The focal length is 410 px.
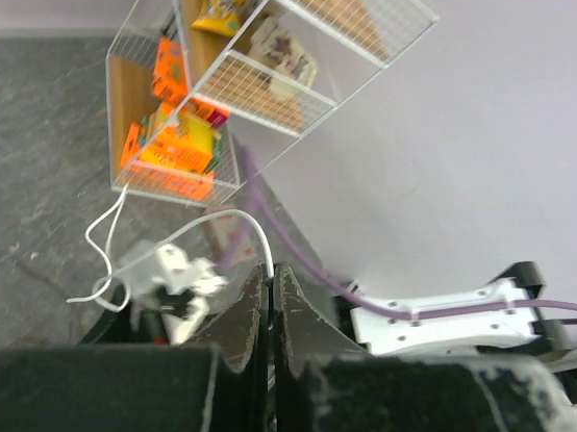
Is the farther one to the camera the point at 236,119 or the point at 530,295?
the point at 236,119

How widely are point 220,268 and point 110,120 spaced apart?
320 millimetres

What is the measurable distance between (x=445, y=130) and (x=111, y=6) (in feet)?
2.19

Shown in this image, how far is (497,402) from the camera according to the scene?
3.1cm

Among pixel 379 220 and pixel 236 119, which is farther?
pixel 236 119

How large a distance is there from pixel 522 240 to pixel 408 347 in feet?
1.46

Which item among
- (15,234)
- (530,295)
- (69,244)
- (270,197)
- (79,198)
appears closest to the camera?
(530,295)

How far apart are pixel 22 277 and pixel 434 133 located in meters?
0.67

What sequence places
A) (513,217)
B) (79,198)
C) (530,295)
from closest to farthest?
(530,295) → (79,198) → (513,217)

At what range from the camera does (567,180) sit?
646 mm

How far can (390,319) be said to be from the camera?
1.293 feet

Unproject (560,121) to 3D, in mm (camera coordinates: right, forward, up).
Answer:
(412, 624, 143)

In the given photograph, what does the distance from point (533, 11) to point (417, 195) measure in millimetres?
336

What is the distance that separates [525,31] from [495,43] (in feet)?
0.13

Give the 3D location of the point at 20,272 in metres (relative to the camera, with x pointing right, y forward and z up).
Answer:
(-0.339, 0.502, -0.071)

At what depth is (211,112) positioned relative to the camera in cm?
73.8

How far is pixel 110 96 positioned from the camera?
72.2cm

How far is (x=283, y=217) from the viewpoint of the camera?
903 mm

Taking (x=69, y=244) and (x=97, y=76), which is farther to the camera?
(x=97, y=76)

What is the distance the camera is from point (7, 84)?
606mm

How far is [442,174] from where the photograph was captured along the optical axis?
29.43 inches

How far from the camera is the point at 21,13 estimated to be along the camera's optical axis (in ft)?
2.16

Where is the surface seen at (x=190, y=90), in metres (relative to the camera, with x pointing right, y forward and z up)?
(-0.121, 0.496, 0.154)
